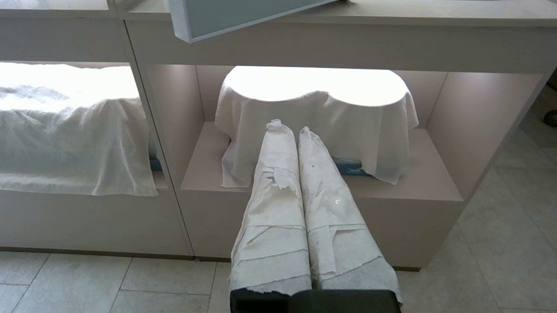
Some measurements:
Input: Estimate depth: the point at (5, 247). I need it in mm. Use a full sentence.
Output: The image puts the point at (5, 247) at a depth of 1153 mm.
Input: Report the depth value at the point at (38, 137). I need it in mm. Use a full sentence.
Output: The point at (38, 137) has a depth from the camera of 891 mm.
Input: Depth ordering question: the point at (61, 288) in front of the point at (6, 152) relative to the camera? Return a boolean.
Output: False
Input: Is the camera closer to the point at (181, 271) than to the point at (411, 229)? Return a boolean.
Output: False
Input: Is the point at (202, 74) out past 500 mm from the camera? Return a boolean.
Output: True
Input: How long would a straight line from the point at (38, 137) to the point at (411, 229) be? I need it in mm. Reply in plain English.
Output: Straight-line distance, the point at (38, 137) to the point at (411, 229): 1162 mm.
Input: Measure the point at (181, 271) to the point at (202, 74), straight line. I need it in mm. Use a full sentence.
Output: The point at (202, 74) lies at a distance from the point at (181, 271) of about 716 mm.
